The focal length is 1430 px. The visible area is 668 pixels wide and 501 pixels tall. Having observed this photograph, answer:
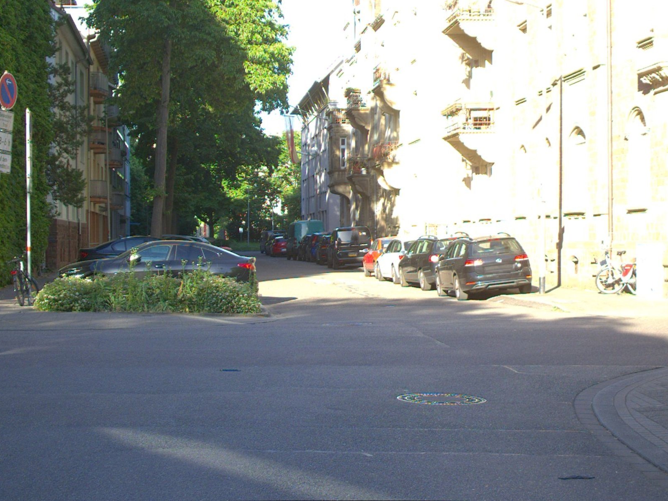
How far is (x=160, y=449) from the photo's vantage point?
9.47 metres

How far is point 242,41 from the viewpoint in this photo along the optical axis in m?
47.6

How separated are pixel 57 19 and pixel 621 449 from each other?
37.4 metres

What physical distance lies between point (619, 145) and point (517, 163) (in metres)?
10.8

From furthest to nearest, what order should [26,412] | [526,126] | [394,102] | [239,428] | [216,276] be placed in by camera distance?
1. [394,102]
2. [526,126]
3. [216,276]
4. [26,412]
5. [239,428]

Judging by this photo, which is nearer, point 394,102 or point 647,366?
point 647,366

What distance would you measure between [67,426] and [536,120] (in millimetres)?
32449

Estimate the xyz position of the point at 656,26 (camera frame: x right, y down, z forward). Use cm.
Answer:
(671, -463, 2973)

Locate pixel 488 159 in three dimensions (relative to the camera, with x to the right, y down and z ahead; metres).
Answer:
(5.09, -2.98, 47.03)

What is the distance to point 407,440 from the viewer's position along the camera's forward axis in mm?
10042

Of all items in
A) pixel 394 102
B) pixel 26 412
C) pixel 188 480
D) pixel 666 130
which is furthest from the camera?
pixel 394 102

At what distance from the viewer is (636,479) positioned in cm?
875

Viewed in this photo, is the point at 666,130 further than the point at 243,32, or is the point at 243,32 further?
the point at 243,32

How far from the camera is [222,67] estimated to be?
5234cm

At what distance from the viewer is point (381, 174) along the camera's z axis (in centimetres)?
7598

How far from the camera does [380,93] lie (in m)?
76.0

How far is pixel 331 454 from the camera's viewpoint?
9.42m

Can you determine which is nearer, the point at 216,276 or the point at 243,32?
the point at 216,276

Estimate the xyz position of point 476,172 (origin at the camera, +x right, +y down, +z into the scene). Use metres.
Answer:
(5.08, -2.76, 50.96)

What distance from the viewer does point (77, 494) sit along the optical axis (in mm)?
7907

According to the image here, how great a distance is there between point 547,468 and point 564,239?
29.9 m

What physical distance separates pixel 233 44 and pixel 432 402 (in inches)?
1560

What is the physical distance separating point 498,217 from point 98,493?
3833cm
